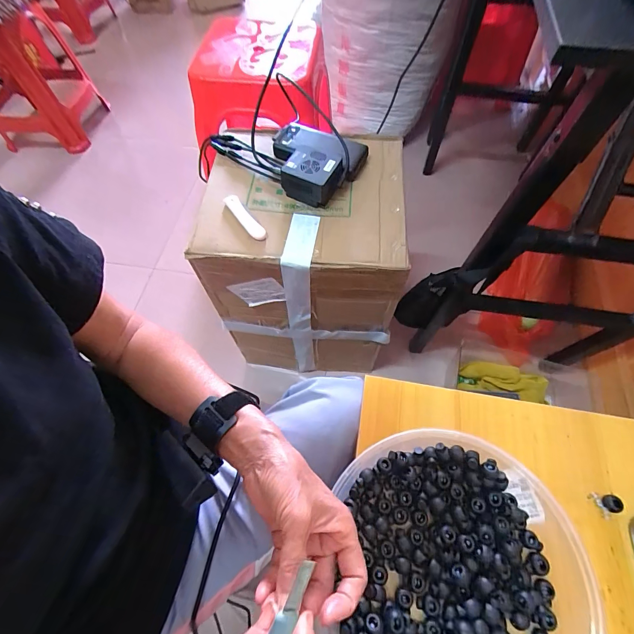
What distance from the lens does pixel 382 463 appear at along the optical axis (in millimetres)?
330

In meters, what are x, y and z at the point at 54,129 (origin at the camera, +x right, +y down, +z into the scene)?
(-0.902, -0.646, 1.162)

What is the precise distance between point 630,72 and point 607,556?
435 millimetres

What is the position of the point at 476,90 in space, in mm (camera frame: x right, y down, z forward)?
(493, -701, 1043)

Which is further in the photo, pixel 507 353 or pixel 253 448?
pixel 507 353

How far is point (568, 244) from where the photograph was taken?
48.3cm

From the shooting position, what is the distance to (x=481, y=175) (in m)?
1.278

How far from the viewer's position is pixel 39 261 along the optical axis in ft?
0.749

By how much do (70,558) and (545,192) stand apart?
0.577m

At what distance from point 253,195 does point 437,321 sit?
0.450 metres

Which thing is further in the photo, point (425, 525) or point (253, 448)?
point (425, 525)

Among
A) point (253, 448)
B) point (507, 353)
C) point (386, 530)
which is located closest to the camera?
point (253, 448)

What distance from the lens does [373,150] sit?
60.0cm

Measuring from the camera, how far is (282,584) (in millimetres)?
222

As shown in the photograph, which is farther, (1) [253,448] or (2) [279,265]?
(2) [279,265]

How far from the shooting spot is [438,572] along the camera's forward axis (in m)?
0.300

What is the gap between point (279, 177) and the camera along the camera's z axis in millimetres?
543

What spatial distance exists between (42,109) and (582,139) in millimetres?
1516

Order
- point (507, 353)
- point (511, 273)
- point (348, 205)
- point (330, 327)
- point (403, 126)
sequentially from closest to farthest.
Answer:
point (348, 205) < point (330, 327) < point (507, 353) < point (511, 273) < point (403, 126)

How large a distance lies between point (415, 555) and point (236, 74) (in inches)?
34.73

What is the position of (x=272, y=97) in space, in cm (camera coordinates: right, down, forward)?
(-9.3, -46.2, 71.0)

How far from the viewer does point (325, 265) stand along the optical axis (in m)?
0.488

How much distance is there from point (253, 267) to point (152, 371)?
9.24 inches
